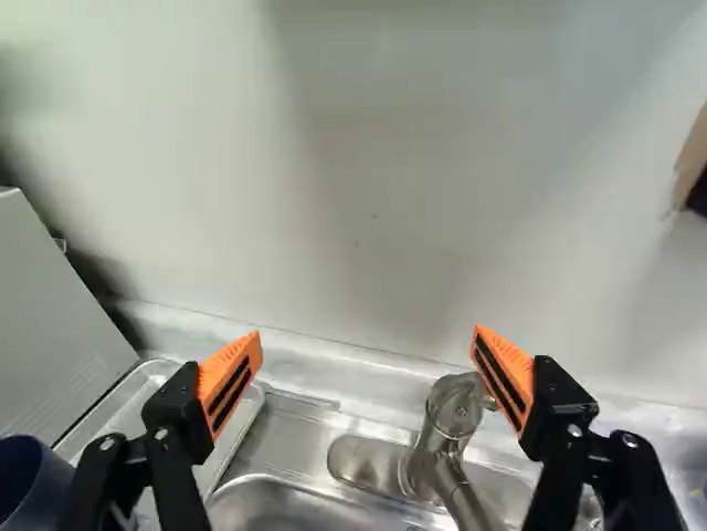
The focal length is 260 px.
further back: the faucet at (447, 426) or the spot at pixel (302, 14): The faucet at (447, 426).
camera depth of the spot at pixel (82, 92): 264 millimeters.
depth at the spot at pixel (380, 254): 292 millimeters.
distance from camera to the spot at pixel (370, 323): 357 millimeters.
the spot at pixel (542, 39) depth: 168 millimeters.
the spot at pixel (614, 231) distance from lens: 224 millimeters.
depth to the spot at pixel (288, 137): 243 millimeters.
